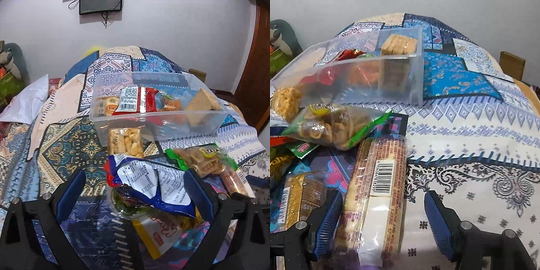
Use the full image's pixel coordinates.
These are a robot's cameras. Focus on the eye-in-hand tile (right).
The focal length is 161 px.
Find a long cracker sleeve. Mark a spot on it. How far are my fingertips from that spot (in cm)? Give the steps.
Where the fingertips would meet: pixel (383, 199), depth ≈ 12.9 cm
Long cracker sleeve: pixel (376, 190), depth ≈ 11.3 cm
Forward = object depth - fingertip depth = 11.3 - 12.9 = -1.6 cm
Right of the fingertips ≈ -0.5 cm
Down from the fingertips ≈ -1.1 cm
Distance = √(forward² + right² + down²) = √((-1.6)² + (-0.5)² + (-1.1)²) = 2.0 cm
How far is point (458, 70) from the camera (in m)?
0.248
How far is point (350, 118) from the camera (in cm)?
14.3
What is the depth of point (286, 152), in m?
0.165
